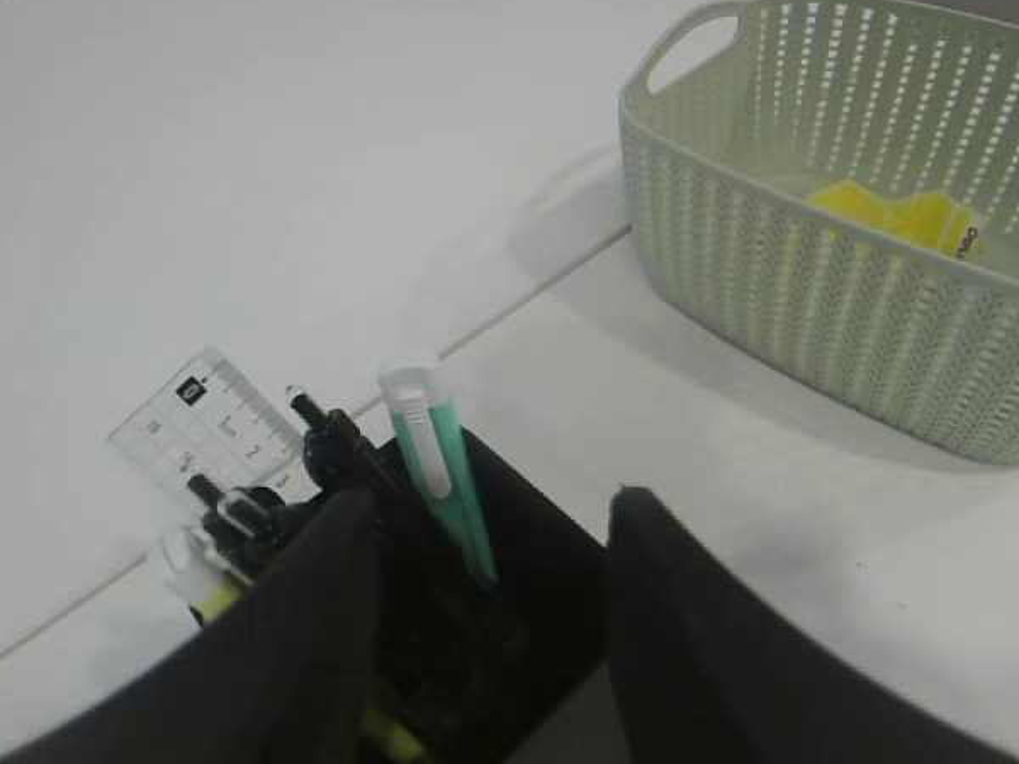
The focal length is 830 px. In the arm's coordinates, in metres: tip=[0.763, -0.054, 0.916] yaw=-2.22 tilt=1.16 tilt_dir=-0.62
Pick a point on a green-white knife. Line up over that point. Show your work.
Green-white knife: at (440, 467)
Spot straight below the gripper: (508, 718)
Gap right in the picture ≈ -0.016 m
Gap up in the picture ≈ 0.059 m
Picture right, in the arm's axes = (cos(yaw), sin(yaw)) = (cos(-2.22), sin(-2.22)) = (-0.605, -0.797)
Picture up, in the arm's axes = (-sin(yaw), cos(yaw)) = (0.797, -0.605)
Move = gap right × picture right + gap up × picture up = -0.016 × (-0.605, -0.797) + 0.059 × (0.797, -0.605) = (0.057, -0.023) m
Target = tip + move = (0.763, -0.054) + (0.057, -0.023) = (0.820, -0.077) m
Distance to move = √(0.057² + (-0.023)²) = 0.061 m
Lined up to begin with (within 0.02 m)? 0.061 ≥ 0.02, so no
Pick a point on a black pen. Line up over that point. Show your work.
Black pen: at (326, 440)
Spot straight below the gripper: (508, 718)
Gap right in the picture ≈ -0.040 m
Gap up in the picture ≈ 0.058 m
Picture right, in the arm's axes = (cos(yaw), sin(yaw)) = (cos(-2.22), sin(-2.22)) = (-0.605, -0.797)
Picture up, in the arm's axes = (-sin(yaw), cos(yaw)) = (0.797, -0.605)
Move = gap right × picture right + gap up × picture up = -0.040 × (-0.605, -0.797) + 0.058 × (0.797, -0.605) = (0.070, -0.003) m
Target = tip + move = (0.763, -0.054) + (0.070, -0.003) = (0.833, -0.057) m
Distance to move = √(0.070² + (-0.003)²) = 0.070 m
Lined up to begin with (within 0.02 m)? 0.070 ≥ 0.02, so no
